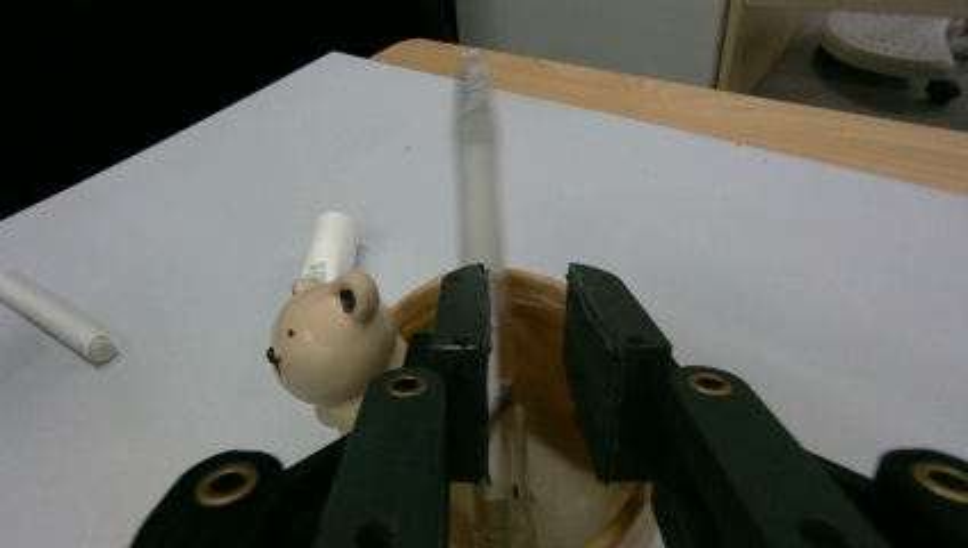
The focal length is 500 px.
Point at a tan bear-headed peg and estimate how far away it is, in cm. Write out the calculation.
Pixel: (336, 343)
Endpoints: (294, 393), (375, 286)
Span in the image = sqrt((375 - 294)**2 + (393 - 286)**2) = 134 px
Physical span ~ 2.8 cm
Distance from the camera = focal length * physical span / span in the image = 500 * 2.8 / 134 = 10.4 cm
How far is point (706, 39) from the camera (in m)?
1.252
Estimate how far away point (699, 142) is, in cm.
29.3
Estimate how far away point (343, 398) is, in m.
0.082
